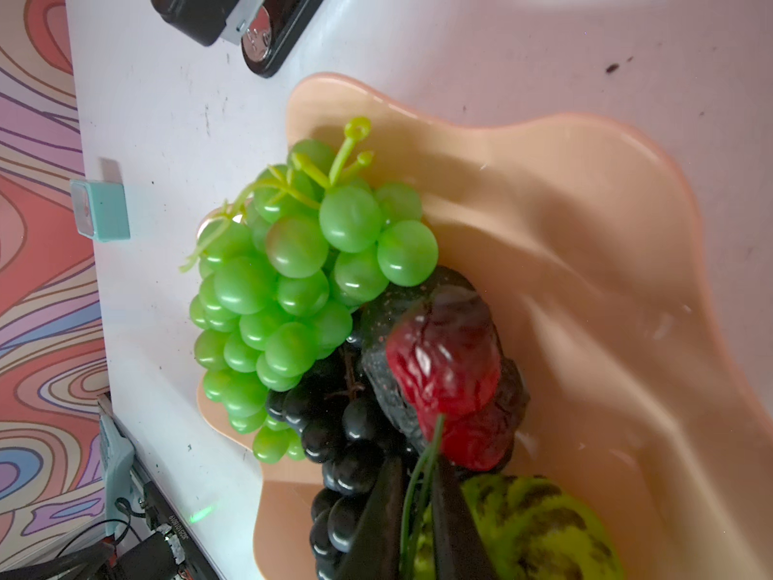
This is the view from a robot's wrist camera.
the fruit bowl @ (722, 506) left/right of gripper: right
